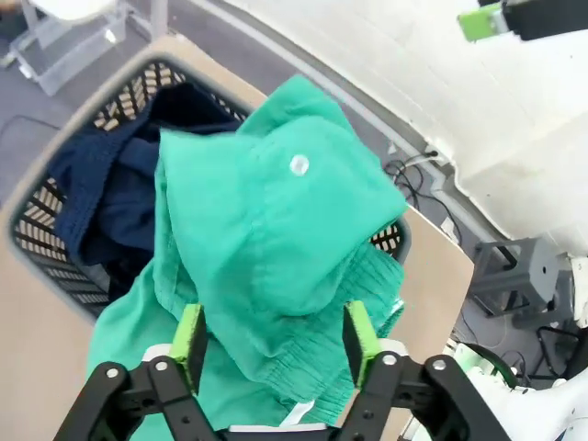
### How far does the dark navy garment at (110, 184) lie from the point of view of this shot?
0.212 m

### Give me the range from the camera to the point at (378, 15).
1.146 m

### Depth to the point at (288, 105), please.
0.238 m

